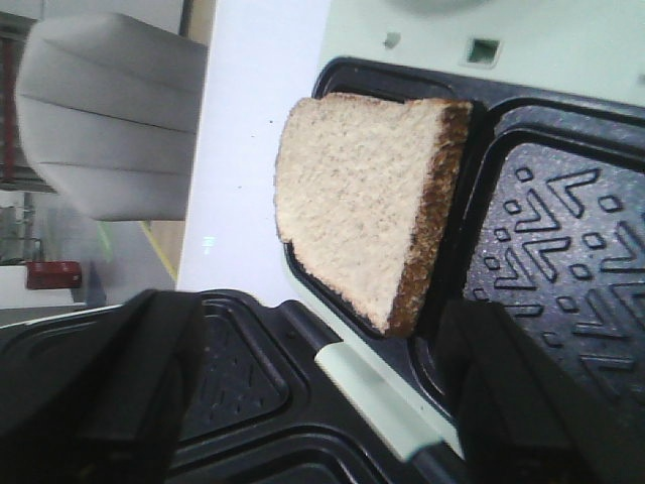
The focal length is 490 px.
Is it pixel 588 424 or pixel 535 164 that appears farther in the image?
pixel 535 164

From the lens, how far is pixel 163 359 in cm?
8.7

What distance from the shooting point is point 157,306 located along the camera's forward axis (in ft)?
0.340

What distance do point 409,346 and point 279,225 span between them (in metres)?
0.136

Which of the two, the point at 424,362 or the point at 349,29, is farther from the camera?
the point at 349,29

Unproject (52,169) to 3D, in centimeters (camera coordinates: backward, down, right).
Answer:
(-121.4, -12.1, -65.9)

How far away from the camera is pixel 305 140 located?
0.306m

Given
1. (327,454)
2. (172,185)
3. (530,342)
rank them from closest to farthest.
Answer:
1. (530,342)
2. (327,454)
3. (172,185)

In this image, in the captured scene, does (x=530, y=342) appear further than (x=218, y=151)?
No

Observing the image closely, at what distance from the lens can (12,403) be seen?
68 millimetres

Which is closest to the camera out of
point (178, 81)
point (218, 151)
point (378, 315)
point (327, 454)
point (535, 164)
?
point (535, 164)

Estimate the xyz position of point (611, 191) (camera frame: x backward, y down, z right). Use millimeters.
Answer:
(-163, -9, 94)

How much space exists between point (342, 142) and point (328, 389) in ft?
0.426

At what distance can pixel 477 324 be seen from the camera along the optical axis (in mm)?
100

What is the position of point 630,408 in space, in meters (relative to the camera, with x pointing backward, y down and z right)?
(-0.156, 0.059, 0.096)

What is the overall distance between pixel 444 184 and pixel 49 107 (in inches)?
49.72

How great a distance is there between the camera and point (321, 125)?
11.49 inches

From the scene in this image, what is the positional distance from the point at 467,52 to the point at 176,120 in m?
1.210

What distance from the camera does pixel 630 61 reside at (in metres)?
0.156

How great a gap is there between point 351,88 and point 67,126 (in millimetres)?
1162

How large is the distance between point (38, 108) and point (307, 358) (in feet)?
3.993

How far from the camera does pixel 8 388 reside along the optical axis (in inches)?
2.85

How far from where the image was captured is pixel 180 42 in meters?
1.155
